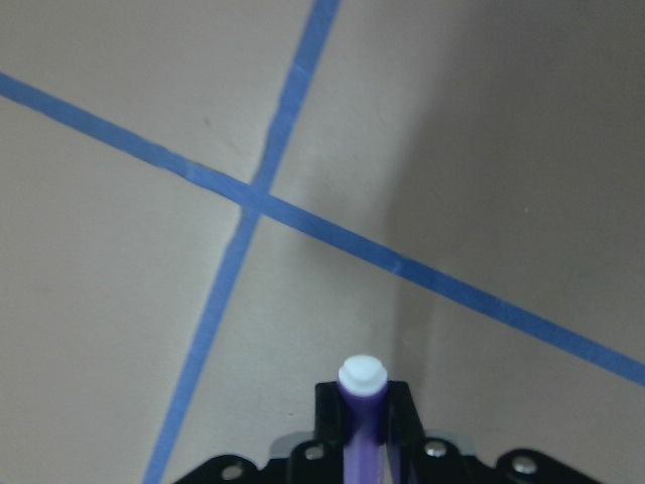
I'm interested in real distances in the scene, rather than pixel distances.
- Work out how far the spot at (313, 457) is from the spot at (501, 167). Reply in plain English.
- In the real scene, the spot at (313, 457) and the spot at (501, 167) are separated by 14.0 cm, point to point.
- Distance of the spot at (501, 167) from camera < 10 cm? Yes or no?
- No.
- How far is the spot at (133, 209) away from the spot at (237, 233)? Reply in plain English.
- A string stretched from the spot at (133, 209) to the spot at (237, 233) would measure 5.0 cm.
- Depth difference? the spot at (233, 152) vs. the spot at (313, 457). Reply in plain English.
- The range offset of the spot at (233, 152) beyond the spot at (313, 457) is 9.3 cm.
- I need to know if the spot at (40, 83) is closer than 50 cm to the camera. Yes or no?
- Yes.
